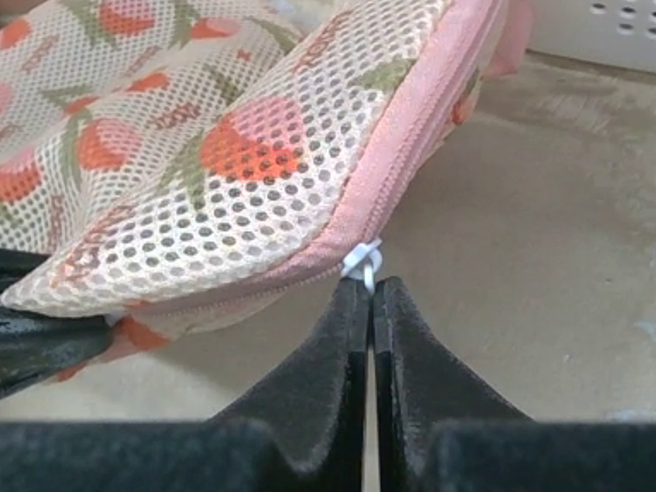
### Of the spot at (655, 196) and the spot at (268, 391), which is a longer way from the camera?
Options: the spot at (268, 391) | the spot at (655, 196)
the spot at (655, 196)

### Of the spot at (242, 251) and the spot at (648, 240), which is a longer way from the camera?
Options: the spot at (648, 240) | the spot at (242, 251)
the spot at (648, 240)

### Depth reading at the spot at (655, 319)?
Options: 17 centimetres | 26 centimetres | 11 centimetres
26 centimetres

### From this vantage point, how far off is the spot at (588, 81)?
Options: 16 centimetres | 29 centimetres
29 centimetres

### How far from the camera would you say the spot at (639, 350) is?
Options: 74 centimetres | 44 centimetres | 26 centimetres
26 centimetres

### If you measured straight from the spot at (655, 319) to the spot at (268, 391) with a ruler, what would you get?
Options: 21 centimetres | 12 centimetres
21 centimetres

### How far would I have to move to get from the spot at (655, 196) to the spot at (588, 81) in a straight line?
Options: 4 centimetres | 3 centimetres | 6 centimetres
6 centimetres

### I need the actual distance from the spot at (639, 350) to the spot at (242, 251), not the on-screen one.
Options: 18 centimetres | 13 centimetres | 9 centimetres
18 centimetres

